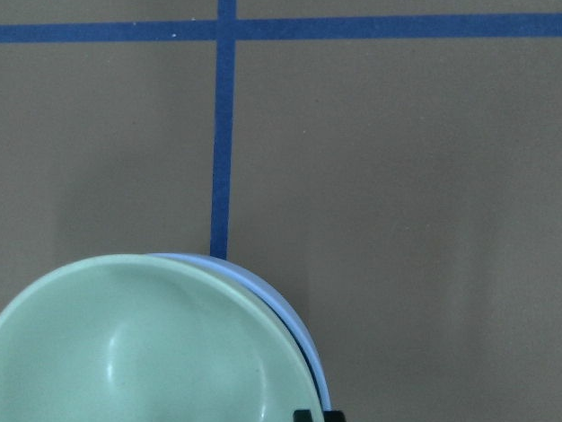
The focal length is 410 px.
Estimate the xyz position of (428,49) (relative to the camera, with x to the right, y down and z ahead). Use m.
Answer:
(0.068, -0.075, 0.191)

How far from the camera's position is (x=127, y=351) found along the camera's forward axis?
0.194 m

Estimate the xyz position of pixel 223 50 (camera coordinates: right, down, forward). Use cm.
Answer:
(-2.9, -8.2, 21.1)

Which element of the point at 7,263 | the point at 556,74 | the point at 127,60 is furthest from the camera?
the point at 7,263

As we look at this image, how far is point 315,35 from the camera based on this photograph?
0.201 m

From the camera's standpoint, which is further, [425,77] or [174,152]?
[174,152]

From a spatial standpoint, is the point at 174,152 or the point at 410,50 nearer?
the point at 410,50

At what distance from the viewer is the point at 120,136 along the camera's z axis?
0.228 meters

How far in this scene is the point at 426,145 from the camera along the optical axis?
19.6 cm

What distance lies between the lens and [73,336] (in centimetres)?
18.3

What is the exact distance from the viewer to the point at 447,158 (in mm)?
195

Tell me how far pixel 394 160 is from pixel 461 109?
0.124ft

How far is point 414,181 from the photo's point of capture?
0.199 metres

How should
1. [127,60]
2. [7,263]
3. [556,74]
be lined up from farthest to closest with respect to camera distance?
[7,263]
[127,60]
[556,74]

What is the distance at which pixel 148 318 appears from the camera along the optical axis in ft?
0.628

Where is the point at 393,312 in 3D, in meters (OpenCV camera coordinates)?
(0.057, 0.051, 0.208)

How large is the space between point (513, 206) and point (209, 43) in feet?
0.552

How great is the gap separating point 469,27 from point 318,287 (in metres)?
0.142

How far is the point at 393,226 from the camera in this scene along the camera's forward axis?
0.203 meters

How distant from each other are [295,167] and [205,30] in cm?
8.4

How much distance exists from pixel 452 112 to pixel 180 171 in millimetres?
140

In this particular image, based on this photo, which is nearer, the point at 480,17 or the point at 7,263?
the point at 480,17

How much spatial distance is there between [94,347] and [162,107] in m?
0.124
